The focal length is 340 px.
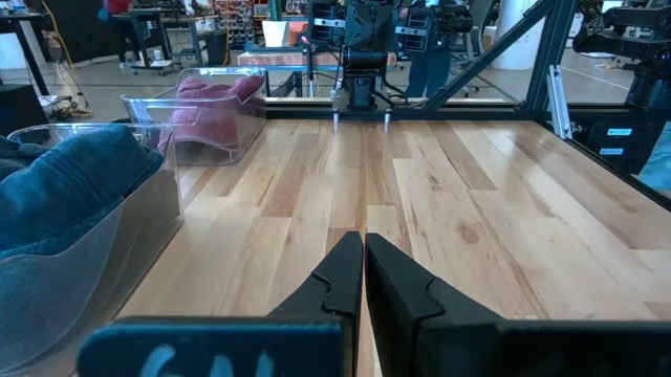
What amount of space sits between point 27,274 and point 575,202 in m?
0.537

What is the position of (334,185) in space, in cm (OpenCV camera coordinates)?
(-0.4, -0.9, 47.3)

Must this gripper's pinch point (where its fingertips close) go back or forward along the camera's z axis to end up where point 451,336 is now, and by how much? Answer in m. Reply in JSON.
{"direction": "back", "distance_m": 0.060}

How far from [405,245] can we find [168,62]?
14.699ft

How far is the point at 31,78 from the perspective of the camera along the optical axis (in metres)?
3.287

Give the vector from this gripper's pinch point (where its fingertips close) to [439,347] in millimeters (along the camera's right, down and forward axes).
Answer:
(6, 5, -57)

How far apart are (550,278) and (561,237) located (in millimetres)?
76

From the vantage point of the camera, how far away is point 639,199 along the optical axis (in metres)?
0.429

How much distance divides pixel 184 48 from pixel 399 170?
4.440 metres

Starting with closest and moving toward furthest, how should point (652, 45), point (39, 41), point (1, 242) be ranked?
1. point (1, 242)
2. point (652, 45)
3. point (39, 41)

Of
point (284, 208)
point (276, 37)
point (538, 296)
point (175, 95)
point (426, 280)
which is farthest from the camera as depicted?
point (276, 37)

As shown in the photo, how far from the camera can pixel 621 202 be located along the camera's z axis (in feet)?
1.392

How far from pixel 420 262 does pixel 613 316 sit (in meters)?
0.157

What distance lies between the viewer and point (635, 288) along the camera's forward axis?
11.63 inches

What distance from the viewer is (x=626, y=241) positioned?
13.98 inches

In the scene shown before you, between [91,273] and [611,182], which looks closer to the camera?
[91,273]

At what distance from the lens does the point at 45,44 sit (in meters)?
3.527

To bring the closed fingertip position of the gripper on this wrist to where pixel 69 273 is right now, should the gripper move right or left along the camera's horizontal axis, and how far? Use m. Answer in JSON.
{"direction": "left", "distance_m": 0.195}

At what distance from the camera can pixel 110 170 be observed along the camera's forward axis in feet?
0.873

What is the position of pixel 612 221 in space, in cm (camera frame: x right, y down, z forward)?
(31.6, 3.4, 38.7)

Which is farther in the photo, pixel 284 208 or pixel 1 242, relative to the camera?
pixel 284 208

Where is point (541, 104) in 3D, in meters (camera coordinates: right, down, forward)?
(0.425, -0.184, 0.704)

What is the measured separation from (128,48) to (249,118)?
4.290m

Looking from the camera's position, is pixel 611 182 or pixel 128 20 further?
pixel 128 20

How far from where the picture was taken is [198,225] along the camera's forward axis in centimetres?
39.0

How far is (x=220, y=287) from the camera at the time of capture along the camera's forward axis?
0.996ft

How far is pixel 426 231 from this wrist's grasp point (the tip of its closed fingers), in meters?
0.280
